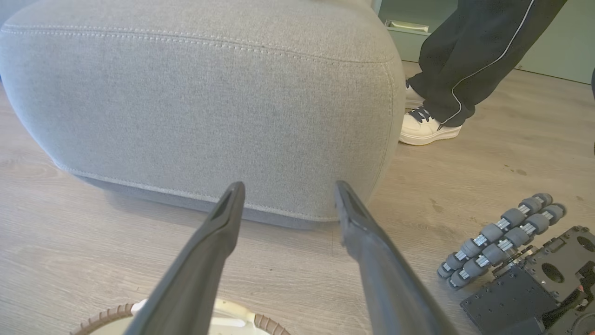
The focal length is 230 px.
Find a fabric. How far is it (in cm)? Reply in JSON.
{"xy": [474, 49], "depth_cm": 57.3}
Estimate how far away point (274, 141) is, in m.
0.26
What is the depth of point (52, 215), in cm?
42.7
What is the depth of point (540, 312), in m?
0.24
